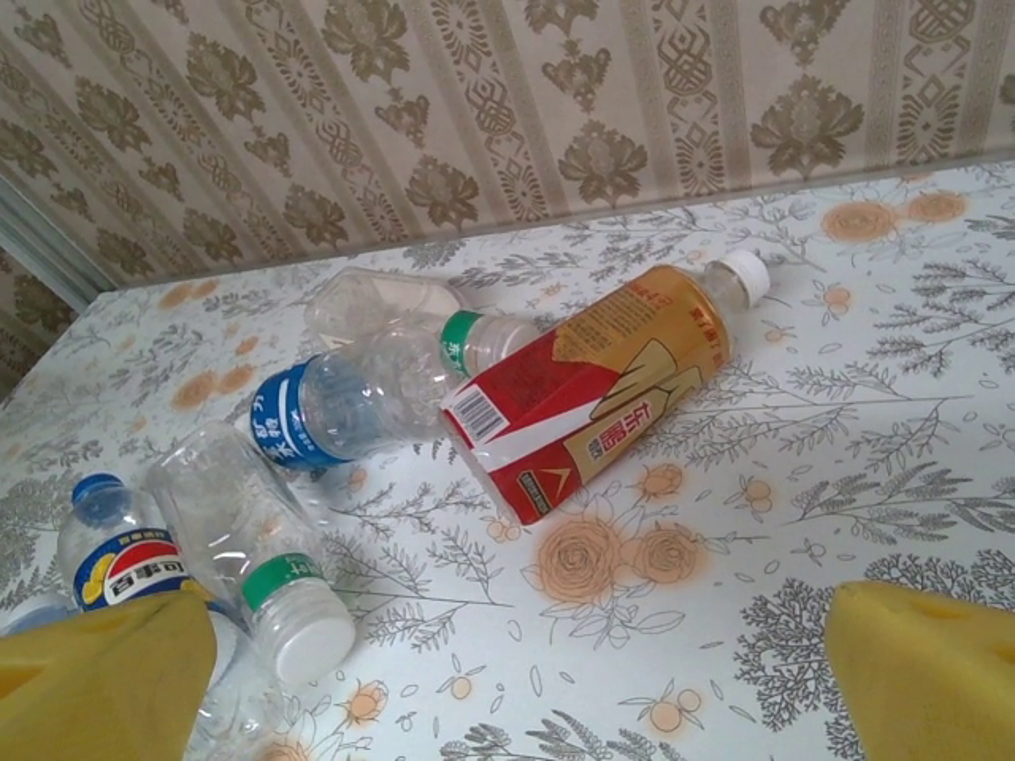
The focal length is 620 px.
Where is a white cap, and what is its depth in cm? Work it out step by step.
Pixel: (741, 262)
Edge pixels: (733, 250), (763, 295)
Span in pixels = √((763 − 733)² + (295 − 250)²) = 54 px
True span ≈ 2.8 cm
Depth = focal length × true span ÷ span in pixels = 620 × 2.8 ÷ 54 = 32.1 cm
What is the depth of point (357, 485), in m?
0.374
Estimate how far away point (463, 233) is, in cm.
56.0
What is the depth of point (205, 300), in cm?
60.4
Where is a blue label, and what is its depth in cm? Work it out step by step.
Pixel: (283, 439)
Edge pixels: (273, 375), (308, 469)
Span in pixels = √((308 − 273)² + (469 − 375)²) = 100 px
True span ≈ 5.9 cm
Depth = focal length × true span ÷ span in pixels = 620 × 5.9 ÷ 100 = 36.6 cm
